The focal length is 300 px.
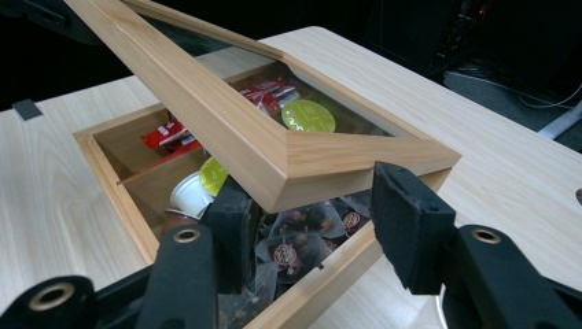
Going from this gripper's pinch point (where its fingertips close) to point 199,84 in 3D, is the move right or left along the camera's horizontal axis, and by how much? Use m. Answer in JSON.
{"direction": "left", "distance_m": 0.040}

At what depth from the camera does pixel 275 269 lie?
0.584 ft

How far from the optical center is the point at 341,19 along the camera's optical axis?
5.304 ft

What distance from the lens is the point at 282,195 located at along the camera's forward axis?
76mm

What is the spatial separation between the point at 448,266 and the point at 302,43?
569 millimetres

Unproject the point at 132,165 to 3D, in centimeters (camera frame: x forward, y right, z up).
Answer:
(29.3, -15.6, -0.1)

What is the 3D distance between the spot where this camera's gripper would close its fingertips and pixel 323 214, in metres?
0.117

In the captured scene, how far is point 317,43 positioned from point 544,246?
472 millimetres

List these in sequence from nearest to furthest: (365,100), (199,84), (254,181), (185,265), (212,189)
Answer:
(185,265), (254,181), (199,84), (212,189), (365,100)

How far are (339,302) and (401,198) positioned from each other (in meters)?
0.193

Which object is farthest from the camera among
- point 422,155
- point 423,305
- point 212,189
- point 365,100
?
point 365,100

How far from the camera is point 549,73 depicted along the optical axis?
140.8 centimetres

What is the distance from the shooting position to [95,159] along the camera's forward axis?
0.760 feet

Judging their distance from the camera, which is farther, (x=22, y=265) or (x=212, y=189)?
(x=22, y=265)

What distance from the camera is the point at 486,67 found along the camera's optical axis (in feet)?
6.339

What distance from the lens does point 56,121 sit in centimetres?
37.2

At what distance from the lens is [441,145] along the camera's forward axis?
23.3 centimetres

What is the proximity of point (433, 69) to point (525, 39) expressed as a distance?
447mm

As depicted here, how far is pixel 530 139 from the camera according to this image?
0.410 meters

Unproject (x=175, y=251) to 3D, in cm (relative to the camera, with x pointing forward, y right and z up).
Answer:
(6.1, -2.4, -1.8)

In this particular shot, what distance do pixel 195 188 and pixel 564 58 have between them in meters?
1.784

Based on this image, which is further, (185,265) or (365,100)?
(365,100)

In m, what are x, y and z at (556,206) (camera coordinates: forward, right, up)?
(0.327, 0.294, -0.047)

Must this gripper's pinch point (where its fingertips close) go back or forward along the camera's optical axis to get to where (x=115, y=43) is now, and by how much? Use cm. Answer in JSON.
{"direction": "forward", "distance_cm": 2.2}

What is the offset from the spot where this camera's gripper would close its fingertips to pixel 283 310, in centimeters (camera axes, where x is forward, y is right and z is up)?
(5.0, -1.3, -7.3)

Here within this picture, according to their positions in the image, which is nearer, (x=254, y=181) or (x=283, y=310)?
(x=254, y=181)

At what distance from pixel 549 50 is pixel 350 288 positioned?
1767mm
